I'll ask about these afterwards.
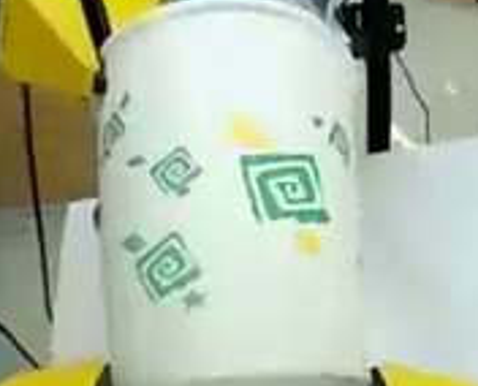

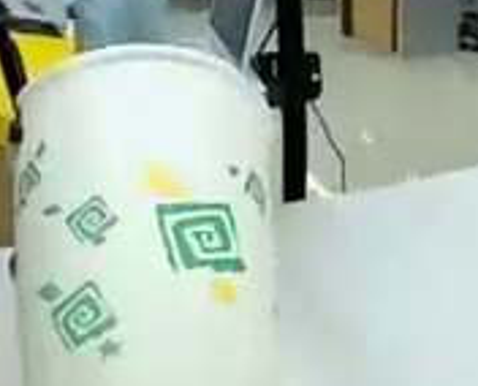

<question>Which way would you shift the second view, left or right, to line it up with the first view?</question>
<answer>right</answer>
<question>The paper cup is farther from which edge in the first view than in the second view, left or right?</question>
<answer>left</answer>
